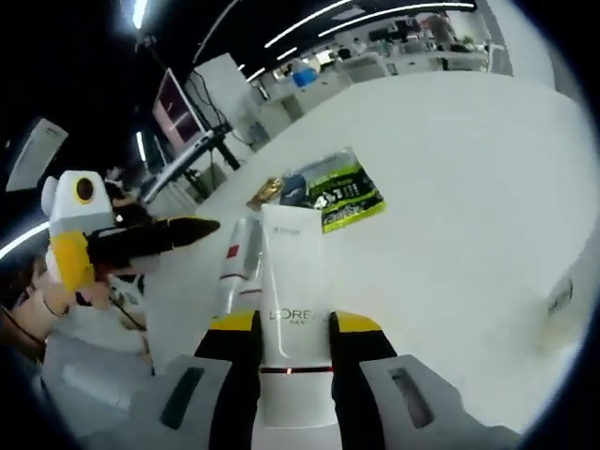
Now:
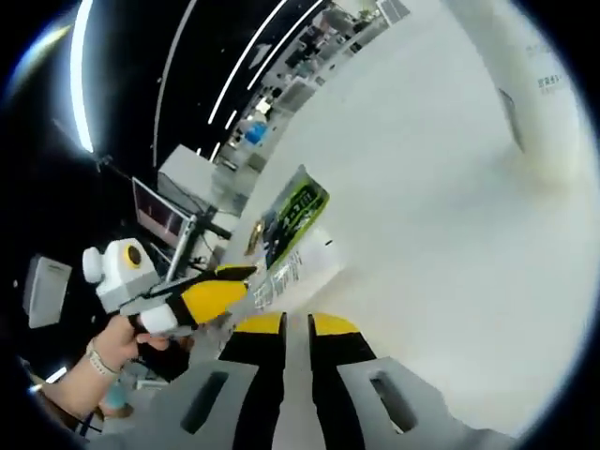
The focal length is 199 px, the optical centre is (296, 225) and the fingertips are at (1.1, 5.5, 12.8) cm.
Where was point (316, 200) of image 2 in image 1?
[366, 198]
